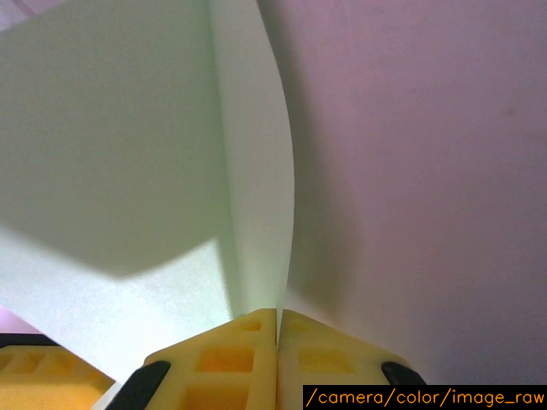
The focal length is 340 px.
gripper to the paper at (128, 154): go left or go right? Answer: left
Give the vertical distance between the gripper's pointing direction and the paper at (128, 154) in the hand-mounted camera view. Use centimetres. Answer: 3.5 up
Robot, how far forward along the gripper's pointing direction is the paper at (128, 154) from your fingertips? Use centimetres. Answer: 4.4
